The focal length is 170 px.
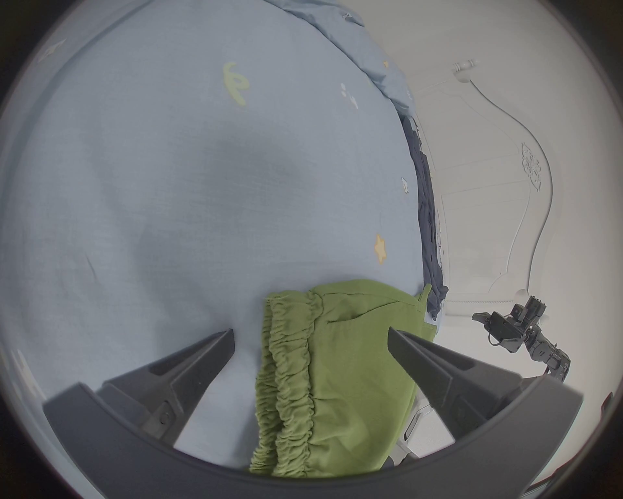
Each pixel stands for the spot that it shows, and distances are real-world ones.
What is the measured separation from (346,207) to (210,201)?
12.1 centimetres

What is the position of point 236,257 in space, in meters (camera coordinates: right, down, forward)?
(-0.040, 0.004, 0.086)

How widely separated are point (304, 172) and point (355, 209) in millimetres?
73

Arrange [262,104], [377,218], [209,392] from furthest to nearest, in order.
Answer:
[377,218], [262,104], [209,392]

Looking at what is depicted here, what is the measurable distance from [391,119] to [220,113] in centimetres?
47.5

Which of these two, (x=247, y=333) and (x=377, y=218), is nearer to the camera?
(x=247, y=333)

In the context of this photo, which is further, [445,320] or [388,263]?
[445,320]

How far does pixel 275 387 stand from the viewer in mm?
87

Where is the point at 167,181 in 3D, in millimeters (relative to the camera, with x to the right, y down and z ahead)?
(-70, -33, 63)

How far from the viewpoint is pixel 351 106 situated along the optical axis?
8.03 inches

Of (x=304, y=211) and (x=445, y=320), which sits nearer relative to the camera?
(x=304, y=211)

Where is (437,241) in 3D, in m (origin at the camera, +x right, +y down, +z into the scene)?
(0.592, -0.037, 0.674)

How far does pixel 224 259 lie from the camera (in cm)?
8.2

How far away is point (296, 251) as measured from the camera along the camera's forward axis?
0.115 meters

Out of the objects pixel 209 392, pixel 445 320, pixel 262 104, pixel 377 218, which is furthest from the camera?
pixel 445 320

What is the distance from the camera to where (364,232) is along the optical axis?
18.1 centimetres

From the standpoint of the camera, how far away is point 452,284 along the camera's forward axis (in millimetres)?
681

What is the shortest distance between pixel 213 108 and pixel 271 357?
0.524 feet

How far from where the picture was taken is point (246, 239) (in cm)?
9.1

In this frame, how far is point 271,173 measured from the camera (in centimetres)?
10.5

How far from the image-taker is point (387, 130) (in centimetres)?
31.3

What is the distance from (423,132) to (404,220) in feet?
2.790

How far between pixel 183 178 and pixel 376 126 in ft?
1.094
